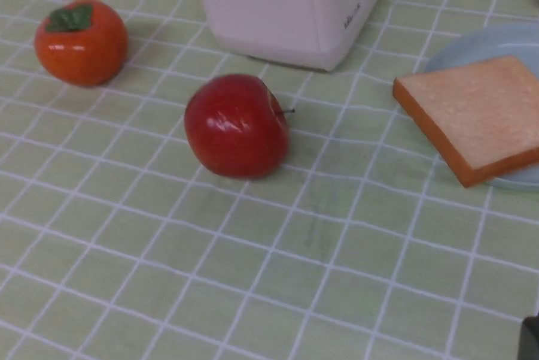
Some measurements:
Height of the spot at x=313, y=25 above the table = 2.8 inches
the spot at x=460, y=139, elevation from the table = 1.6 inches
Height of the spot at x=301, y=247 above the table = 0.0 inches
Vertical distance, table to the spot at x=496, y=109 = 1.5 inches
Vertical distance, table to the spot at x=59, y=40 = 2.3 inches
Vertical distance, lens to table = 13.4 inches
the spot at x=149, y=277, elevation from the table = 0.0 inches
